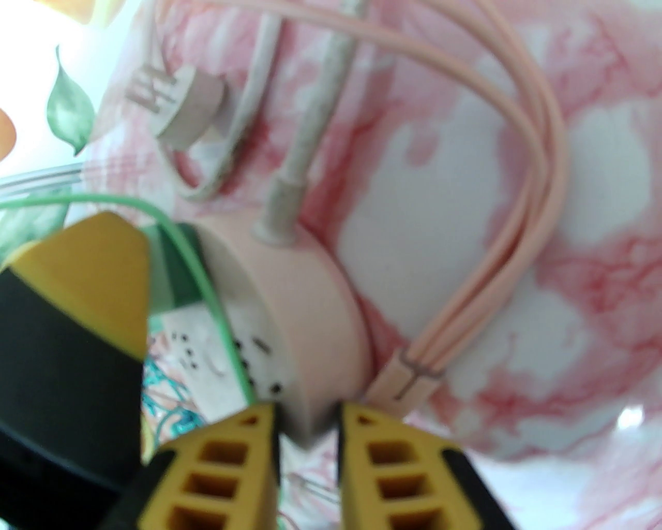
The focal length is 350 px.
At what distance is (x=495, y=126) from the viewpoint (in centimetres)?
6.1

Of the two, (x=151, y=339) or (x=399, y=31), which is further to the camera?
(x=151, y=339)

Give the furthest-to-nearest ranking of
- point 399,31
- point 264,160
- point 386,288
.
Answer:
point 264,160, point 386,288, point 399,31

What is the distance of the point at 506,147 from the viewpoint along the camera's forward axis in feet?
0.199

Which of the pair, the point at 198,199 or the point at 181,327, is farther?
the point at 198,199

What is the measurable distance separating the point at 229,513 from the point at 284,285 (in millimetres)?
58

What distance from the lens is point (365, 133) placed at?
0.086 m

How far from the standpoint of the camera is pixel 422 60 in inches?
2.41

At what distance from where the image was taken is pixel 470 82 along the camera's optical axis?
0.189 ft

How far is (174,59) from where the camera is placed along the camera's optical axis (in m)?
0.158

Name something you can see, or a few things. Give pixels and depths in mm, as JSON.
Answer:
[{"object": "pink socket", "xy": [310, 310], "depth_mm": 89}]

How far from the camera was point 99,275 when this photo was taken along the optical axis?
0.064 meters

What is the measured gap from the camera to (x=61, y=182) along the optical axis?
1.691 feet

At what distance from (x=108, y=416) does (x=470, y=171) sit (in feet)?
0.304

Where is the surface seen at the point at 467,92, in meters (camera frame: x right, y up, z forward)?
(0.034, 0.035, 0.064)

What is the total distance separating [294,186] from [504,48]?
62 millimetres

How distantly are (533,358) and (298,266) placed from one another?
66 millimetres

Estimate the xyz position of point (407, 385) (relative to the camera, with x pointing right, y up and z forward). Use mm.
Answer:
(26, -35, 83)
